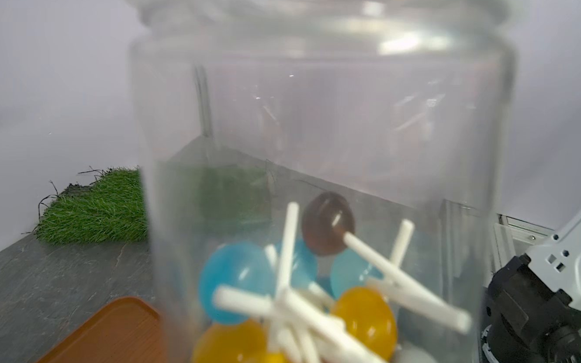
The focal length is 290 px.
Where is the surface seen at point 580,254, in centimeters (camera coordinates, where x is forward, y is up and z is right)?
(26.6, -6.4, 27.4)

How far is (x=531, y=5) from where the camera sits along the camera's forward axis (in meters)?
0.446

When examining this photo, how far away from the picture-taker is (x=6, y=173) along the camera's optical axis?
1.704 feet

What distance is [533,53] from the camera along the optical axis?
1.564ft

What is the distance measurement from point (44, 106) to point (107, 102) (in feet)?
0.366

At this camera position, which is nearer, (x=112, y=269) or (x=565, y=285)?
(x=565, y=285)

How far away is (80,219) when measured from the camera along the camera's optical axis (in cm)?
51.6

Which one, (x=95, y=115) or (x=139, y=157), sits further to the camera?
(x=139, y=157)

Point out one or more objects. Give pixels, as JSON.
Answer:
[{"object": "clear jar", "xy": [322, 114]}]

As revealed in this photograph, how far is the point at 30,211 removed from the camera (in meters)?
0.563

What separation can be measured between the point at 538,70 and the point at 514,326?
42.8 centimetres

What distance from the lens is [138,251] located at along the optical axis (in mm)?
524

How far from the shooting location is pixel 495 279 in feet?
1.080

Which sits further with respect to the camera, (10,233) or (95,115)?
(95,115)

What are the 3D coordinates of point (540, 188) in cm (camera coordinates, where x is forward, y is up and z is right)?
(58.0, -1.4, 52.1)

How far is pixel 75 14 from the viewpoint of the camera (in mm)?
534

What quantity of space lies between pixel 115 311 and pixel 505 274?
0.497 m

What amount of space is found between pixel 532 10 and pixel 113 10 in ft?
2.554
